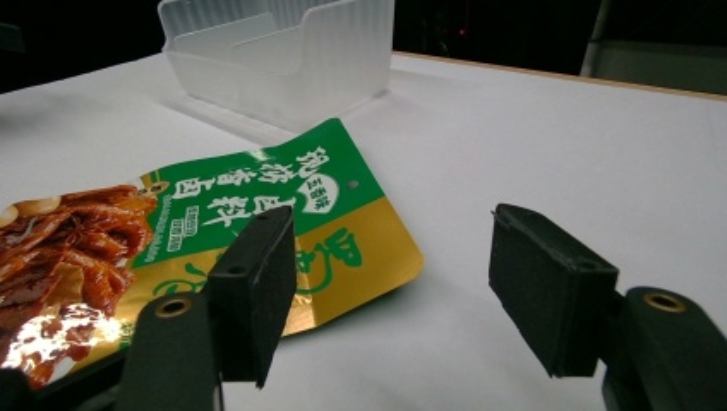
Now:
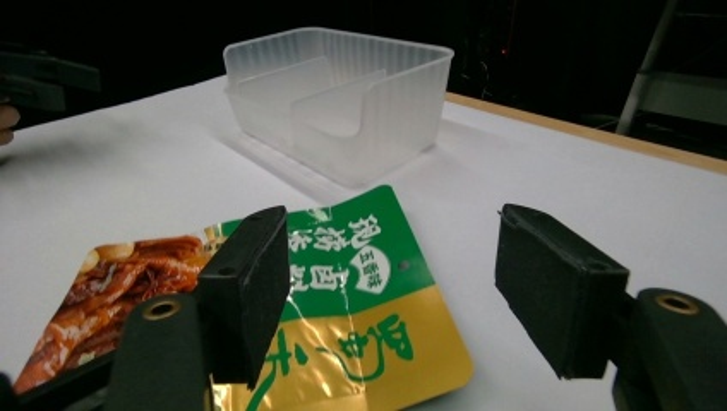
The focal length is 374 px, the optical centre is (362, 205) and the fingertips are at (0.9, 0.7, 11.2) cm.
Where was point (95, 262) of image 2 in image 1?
[13, 218]
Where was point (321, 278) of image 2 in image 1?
[266, 206]
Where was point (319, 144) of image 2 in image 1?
[263, 86]
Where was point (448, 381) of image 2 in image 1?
[398, 277]
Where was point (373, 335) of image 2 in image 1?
[321, 250]
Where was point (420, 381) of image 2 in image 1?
[369, 282]
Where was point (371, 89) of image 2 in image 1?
[309, 16]
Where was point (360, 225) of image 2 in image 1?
[308, 157]
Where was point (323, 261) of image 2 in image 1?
[268, 192]
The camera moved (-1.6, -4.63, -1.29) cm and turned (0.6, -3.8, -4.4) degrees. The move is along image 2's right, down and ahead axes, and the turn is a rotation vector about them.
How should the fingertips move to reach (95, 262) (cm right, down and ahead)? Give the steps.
In image 1: (13, 218)
Lens distortion: small
Corrected for the turn = (13, 218) rotated by (-0.6, 3.8, 4.4) degrees = (57, 197)
Parallax in y = 197 - 262 = -65 px
Pixels from centre = 197 - 205 = -8 px
Depth = (focal length * move down - pixels from centre * move ahead) / parallax = (374 * (-4.63) - (-8) * (-1.29)) / (-65) = (-1731.62 - 10.32) / (-65) = -1741.94 / (-65) = 26.8 cm
Right of the camera ~ -19.4 cm
Down from the camera ~ 4.2 cm
Offset = (right, down, depth) - fingertips = (-19.4, 4.2, 26.8) - (0.9, 0.7, 11.2) = (-20.3, 3.5, 15.6) cm
If I closed now, would that point be between the fingertips? no
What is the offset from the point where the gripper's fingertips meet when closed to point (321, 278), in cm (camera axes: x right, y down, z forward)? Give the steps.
In image 1: (266, 206)
Lens distortion: small
Corrected for the turn = (266, 206) rotated by (-0.6, 3.8, 4.4) degrees = (292, 204)
Parallax in y = 204 - 278 = -74 px
Pixels from centre = 204 - 205 = -1 px
Depth = (focal length * move down - pixels from centre * move ahead) / parallax = (374 * (-4.63) - (-1) * (-1.29)) / (-74) = (-1731.62 - 1.29) / (-74) = -1732.91 / (-74) = 23.4 cm
Right of the camera = (x - centre x) * depth / focal length = (321 - 362) * 23.4 / 374 = -2.6 cm
Down from the camera = (y - centre y) * depth / focal length = (278 - 205) * 23.4 / 374 = 4.6 cm
Offset = (right, down, depth) - fingertips = (-2.6, 4.6, 23.4) - (0.9, 0.7, 11.2) = (-3.5, 3.9, 12.2) cm
If I closed now, would that point be between the fingertips? no
